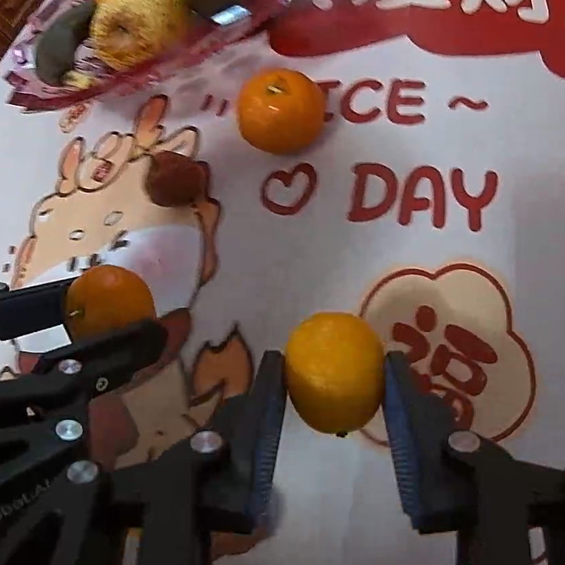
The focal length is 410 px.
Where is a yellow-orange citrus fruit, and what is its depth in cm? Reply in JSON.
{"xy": [331, 358], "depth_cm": 11.2}
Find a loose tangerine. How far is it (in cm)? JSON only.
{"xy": [280, 110], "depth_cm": 18.5}
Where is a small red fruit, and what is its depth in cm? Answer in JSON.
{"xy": [179, 178], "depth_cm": 20.0}
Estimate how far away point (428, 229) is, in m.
0.184
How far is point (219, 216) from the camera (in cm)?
21.0
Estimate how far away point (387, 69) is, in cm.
22.1
